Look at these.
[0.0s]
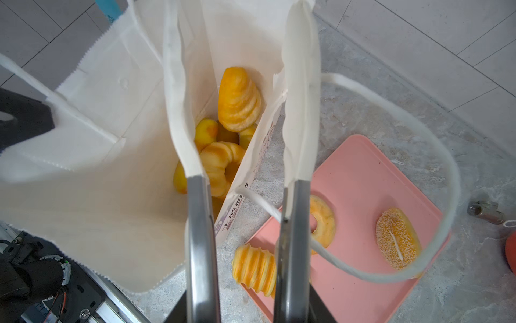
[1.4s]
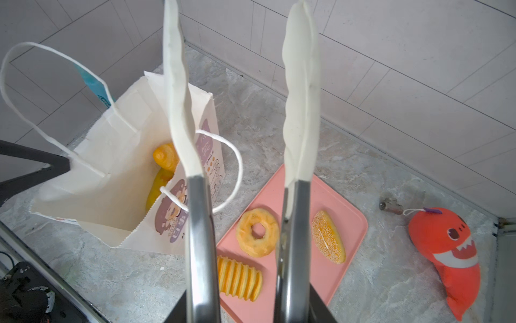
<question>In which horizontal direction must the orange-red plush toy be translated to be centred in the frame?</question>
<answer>left</answer>
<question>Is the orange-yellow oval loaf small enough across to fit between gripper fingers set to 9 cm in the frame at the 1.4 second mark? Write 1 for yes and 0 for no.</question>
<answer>1</answer>
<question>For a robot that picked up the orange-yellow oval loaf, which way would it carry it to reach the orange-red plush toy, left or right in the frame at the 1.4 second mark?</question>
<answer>right</answer>
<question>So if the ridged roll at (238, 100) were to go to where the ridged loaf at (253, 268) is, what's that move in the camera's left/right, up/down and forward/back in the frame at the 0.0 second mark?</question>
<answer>right 2.1 cm, down 23.2 cm, forward 8.8 cm</answer>
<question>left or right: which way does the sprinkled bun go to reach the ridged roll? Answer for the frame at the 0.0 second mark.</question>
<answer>left</answer>
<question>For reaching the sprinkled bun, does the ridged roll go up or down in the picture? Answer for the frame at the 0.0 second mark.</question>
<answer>down</answer>
